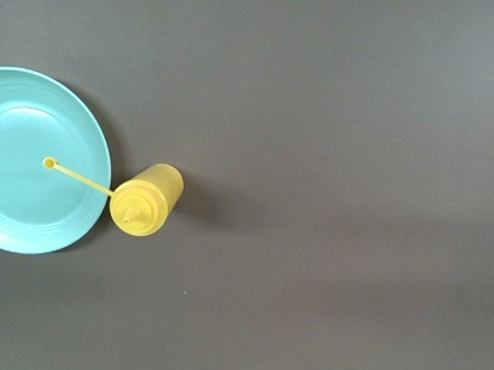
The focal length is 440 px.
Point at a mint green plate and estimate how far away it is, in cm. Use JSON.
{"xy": [3, 118], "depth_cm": 46.6}
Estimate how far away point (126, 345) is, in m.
0.544
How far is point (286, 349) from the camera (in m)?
0.547
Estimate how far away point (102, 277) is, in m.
0.521
